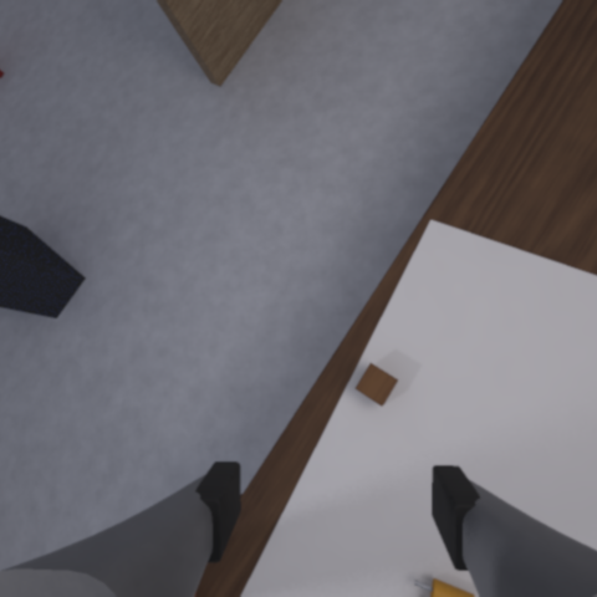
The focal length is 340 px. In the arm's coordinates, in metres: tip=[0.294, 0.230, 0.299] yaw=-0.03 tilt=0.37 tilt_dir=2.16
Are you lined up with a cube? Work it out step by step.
Cube: pixel (376, 384)
Spot straight below the gripper: (389, 422)
Gap right in the image ≈ -0.010 m
Gap up in the image ≈ 0.041 m
Image right, in the arm's axes = (cos(yaw), sin(yaw)) = (cos(-0.03), sin(-0.03)) = (1.000, -0.030)
Image up, in the arm's axes = (-sin(yaw), cos(yaw)) = (0.030, 1.000)
Move = gap right × image right + gap up × image up = -0.010 × (1.000, -0.030) + 0.041 × (0.030, 1.000) = (-0.009, 0.041) m
Target = tip + move = (0.294, 0.230) + (-0.009, 0.041) = (0.285, 0.271) m
Length of the move = √((-0.009)² + 0.041²) = 0.042 m
Lined up (within 0.02 m)? 0.042 ≥ 0.02, so no
